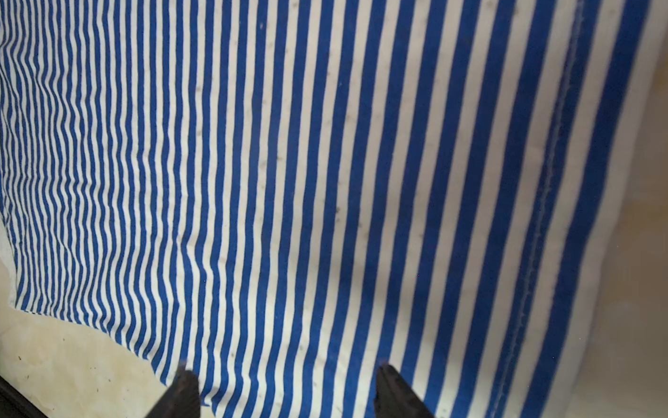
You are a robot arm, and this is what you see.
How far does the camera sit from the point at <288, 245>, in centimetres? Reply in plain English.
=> Measured from the camera, the point at <288, 245> is 13.3cm away.
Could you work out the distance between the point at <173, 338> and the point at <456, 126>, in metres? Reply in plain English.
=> The vector from the point at <173, 338> to the point at <456, 126> has a length of 0.169m.
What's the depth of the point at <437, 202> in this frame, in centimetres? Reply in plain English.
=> The point at <437, 202> appears at a camera distance of 11.0cm.
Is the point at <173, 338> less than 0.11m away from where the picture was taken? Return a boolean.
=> False
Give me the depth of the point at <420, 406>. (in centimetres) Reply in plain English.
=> The estimated depth of the point at <420, 406> from the camera is 7.9cm.
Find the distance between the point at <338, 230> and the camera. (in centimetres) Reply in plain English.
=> The point at <338, 230> sits 12.5cm from the camera.
